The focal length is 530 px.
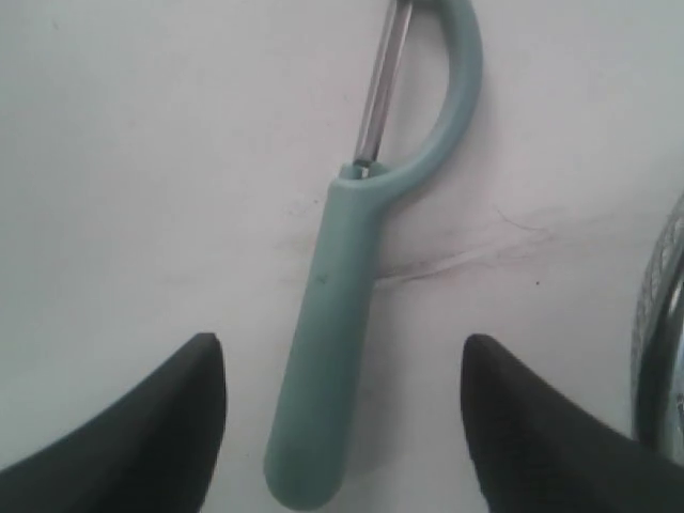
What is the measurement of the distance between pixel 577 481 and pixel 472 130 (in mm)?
107

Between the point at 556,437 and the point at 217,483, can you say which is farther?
the point at 217,483

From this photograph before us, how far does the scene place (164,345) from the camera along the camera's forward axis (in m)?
0.163

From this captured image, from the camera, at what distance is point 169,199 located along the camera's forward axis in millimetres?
156

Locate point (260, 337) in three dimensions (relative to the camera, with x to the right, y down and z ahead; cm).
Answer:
(-2.5, 3.2, 16.3)

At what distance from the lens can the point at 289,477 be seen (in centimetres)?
15.0

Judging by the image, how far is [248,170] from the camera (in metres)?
0.155

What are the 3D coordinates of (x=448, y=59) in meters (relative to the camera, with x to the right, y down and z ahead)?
(0.031, -0.050, 0.151)

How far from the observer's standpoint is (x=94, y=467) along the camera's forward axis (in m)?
0.069

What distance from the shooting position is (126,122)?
0.498ft

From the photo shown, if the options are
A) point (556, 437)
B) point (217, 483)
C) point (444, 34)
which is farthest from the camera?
point (217, 483)

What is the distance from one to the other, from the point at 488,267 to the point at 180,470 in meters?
0.105

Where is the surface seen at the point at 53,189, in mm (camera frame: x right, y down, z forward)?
(-84, -13, 155)

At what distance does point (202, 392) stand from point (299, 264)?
6.3cm

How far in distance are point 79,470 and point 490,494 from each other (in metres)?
0.074

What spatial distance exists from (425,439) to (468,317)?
43 millimetres

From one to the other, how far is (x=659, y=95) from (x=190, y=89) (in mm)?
135

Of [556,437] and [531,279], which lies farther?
[531,279]

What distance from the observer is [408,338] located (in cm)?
16.4

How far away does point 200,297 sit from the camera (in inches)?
6.33

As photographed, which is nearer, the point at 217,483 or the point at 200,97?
the point at 200,97

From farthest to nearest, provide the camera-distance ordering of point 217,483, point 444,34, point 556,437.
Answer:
point 217,483
point 444,34
point 556,437

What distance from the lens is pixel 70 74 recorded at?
15.0 cm
